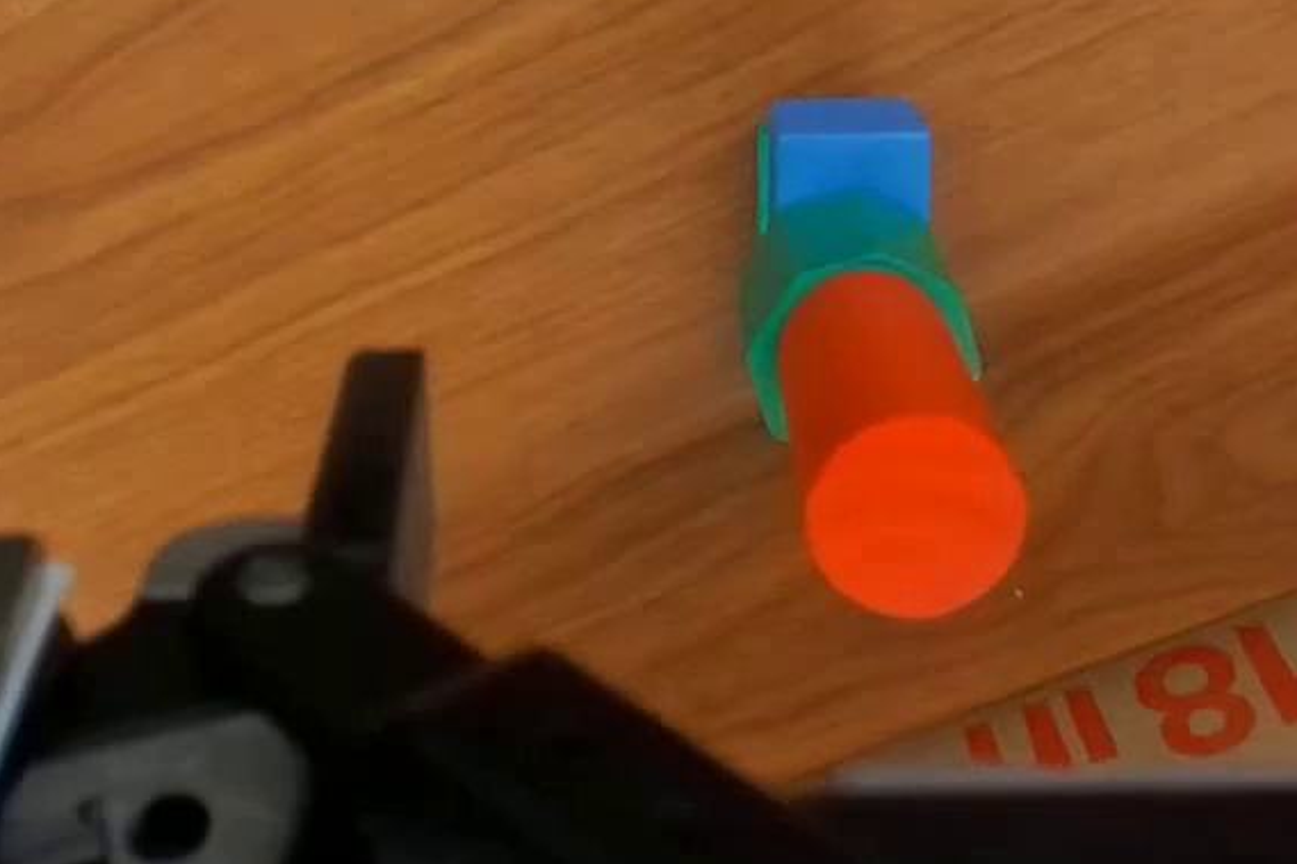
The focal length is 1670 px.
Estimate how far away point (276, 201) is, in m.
0.373
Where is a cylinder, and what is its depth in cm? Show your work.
Location: (915, 504)
Endpoints: (800, 487), (983, 403)
Size in the image = √((983 − 800)² + (487 − 403)²) = 201 px
Physical size ≈ 2.8 cm
Depth = focal length × physical size ÷ size in the image = 1670 × 2.8 ÷ 201 = 23.3 cm
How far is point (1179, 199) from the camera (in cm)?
35.9
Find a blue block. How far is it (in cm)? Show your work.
Location: (844, 144)
Endpoints: (760, 165), (931, 165)
Size in the image = 931 − 760 = 171 px
Physical size ≈ 3.2 cm
Depth = focal length × physical size ÷ size in the image = 1670 × 3.2 ÷ 171 = 31.3 cm
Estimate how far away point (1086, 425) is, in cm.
37.4
